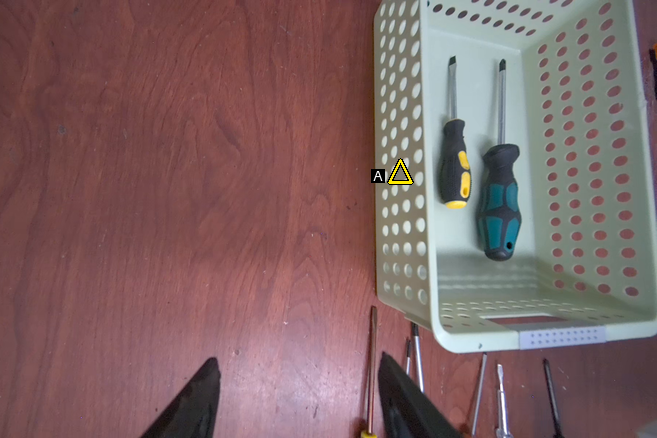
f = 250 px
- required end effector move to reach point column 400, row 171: 3.1 inches right, then 1.4 inches up, then 4.9 inches forward
